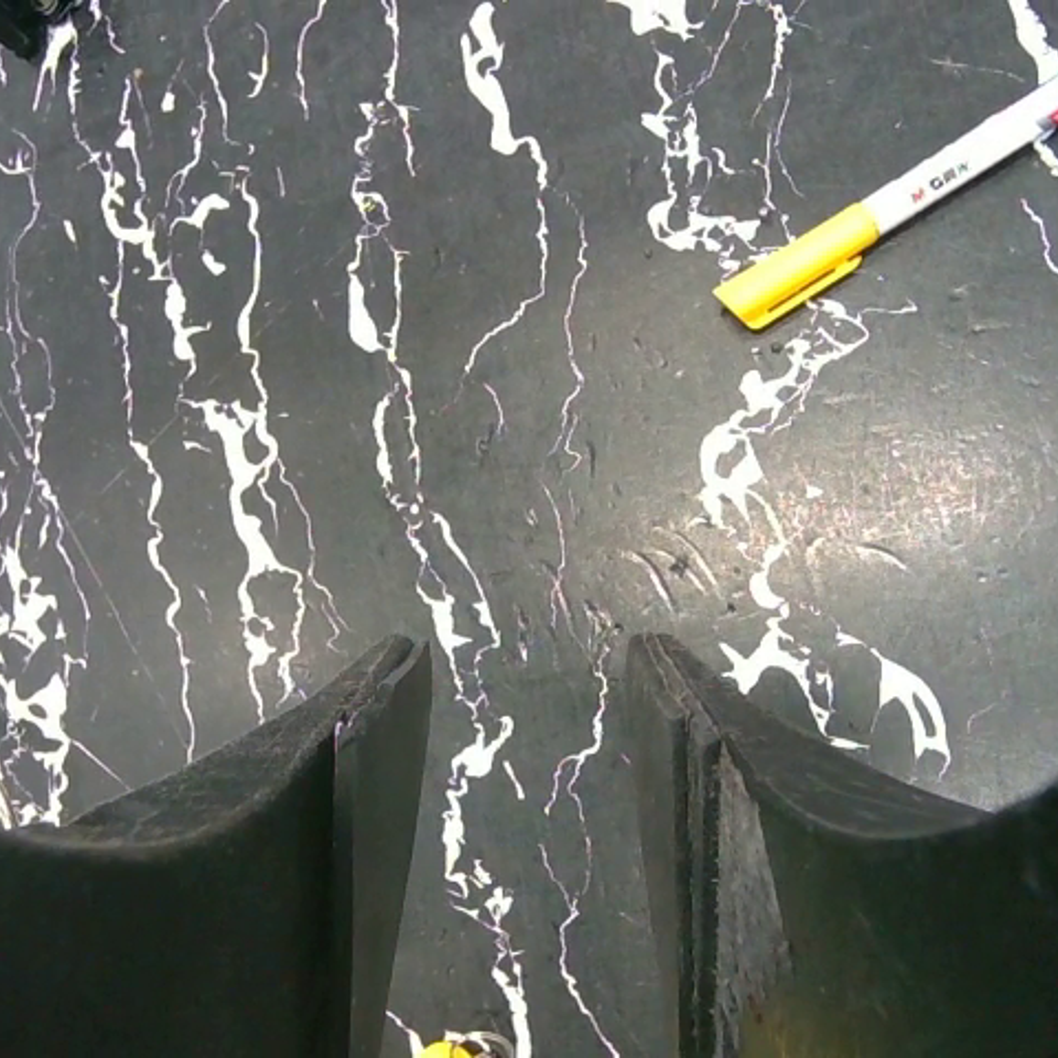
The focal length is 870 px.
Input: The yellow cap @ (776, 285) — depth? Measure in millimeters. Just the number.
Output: 223
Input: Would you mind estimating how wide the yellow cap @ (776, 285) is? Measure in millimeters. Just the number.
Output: 14
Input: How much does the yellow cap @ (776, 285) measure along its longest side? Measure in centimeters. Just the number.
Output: 4.1
